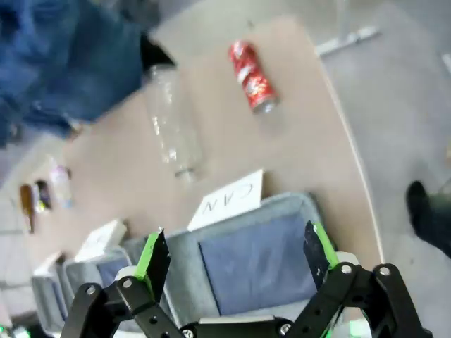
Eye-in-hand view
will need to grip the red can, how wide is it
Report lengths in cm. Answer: 4.8
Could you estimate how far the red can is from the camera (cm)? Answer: 43.3
